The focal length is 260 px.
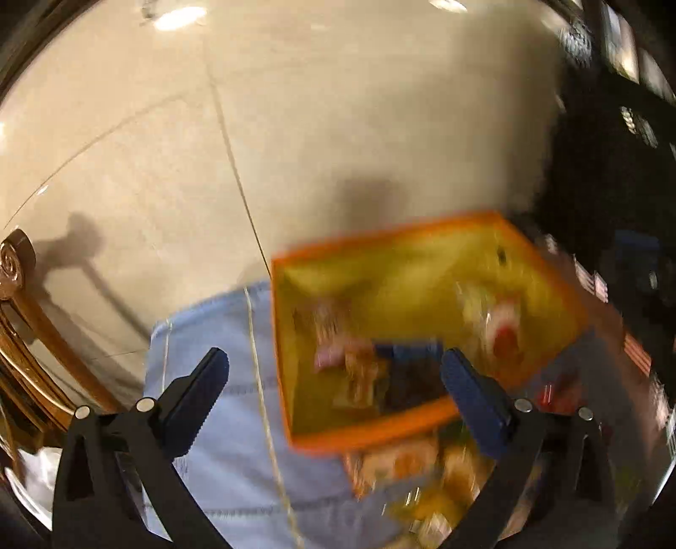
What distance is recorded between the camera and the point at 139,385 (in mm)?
471

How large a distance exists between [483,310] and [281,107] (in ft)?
1.215

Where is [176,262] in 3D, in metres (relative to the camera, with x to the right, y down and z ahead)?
(-0.231, -0.022, 0.329)

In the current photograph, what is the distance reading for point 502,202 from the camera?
0.430m

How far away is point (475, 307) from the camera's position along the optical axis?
33.7 centimetres

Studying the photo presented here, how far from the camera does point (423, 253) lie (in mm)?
352

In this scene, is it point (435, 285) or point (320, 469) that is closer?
point (320, 469)

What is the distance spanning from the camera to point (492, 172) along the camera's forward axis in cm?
37.9

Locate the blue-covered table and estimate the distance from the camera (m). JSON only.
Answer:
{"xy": [220, 422], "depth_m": 0.265}

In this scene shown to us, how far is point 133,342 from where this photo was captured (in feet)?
1.280

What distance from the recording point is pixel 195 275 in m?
0.352

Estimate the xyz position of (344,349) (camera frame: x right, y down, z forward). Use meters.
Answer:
(0.010, 0.086, 0.301)

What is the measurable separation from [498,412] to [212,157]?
0.334 m

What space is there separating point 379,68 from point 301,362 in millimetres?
367

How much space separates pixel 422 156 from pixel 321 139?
5.86 inches

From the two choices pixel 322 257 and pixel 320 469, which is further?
pixel 322 257

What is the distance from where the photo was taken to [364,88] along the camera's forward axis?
25.3 centimetres
